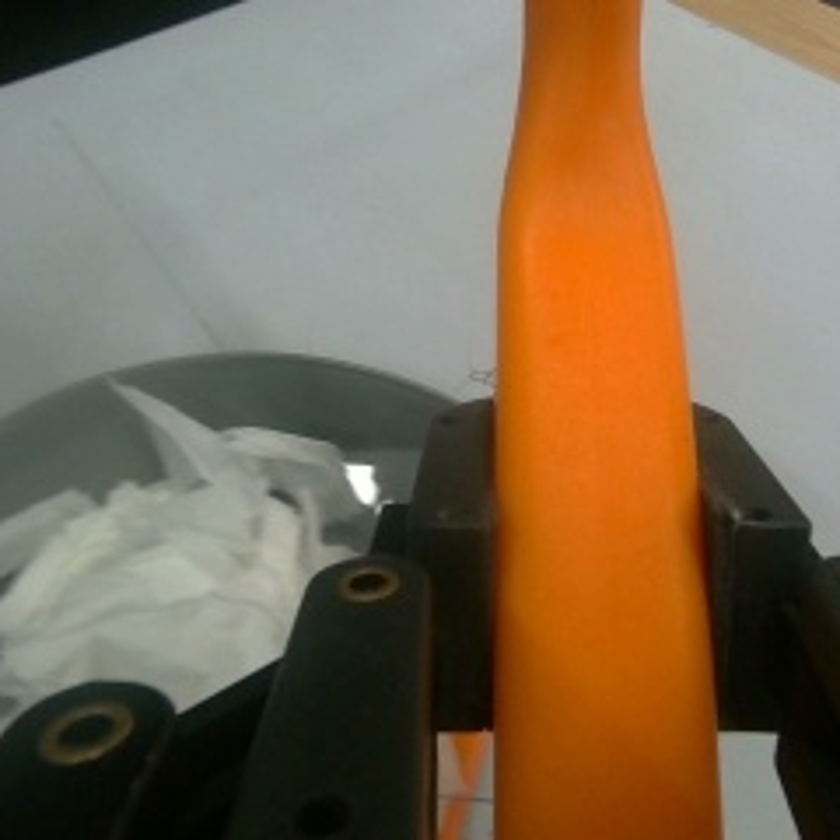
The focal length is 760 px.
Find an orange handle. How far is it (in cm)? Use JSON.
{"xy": [607, 726], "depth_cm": 7.3}
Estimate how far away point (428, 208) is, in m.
0.308
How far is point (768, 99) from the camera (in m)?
0.343
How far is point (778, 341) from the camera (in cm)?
25.9
